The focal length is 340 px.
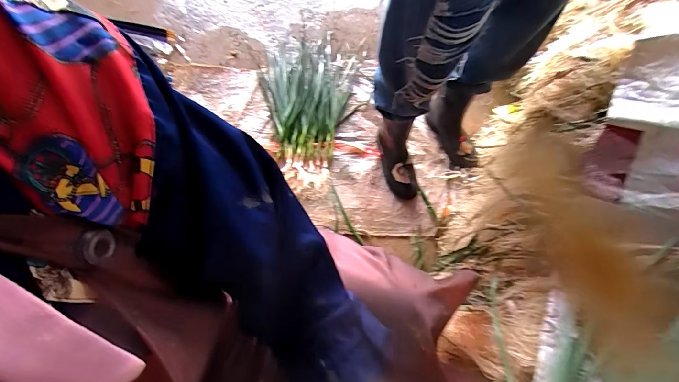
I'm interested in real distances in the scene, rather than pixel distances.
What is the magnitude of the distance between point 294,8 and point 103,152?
1.089 m

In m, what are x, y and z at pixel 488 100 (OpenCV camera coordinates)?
(0.464, -0.280, 1.043)

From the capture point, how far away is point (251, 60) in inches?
41.11

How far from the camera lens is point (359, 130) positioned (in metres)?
0.988

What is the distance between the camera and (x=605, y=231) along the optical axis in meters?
0.412

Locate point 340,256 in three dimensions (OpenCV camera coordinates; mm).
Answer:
(1, 88, 447)

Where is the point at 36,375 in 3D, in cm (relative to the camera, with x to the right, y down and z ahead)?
(-12.7, 7.7, 14.1)

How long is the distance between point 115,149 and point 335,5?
3.786ft

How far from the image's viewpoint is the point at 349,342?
0.300m

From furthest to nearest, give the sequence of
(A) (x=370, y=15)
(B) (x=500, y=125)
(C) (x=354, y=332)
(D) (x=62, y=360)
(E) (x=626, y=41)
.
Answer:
(A) (x=370, y=15) → (B) (x=500, y=125) → (E) (x=626, y=41) → (C) (x=354, y=332) → (D) (x=62, y=360)

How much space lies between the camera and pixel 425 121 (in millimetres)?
1021

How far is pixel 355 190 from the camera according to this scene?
0.925 meters

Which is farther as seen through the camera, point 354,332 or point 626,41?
point 626,41

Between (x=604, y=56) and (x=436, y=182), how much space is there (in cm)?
46.4

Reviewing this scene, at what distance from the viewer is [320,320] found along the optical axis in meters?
0.301

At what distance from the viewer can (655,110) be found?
0.428 m

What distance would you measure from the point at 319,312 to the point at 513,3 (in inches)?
22.37

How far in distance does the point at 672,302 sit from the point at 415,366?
279 mm

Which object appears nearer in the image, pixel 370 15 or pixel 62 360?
pixel 62 360

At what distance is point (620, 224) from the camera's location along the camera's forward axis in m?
0.407

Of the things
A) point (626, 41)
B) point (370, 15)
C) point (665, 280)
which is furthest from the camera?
point (370, 15)

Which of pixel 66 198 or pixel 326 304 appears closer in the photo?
pixel 66 198

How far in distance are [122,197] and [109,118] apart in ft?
0.138
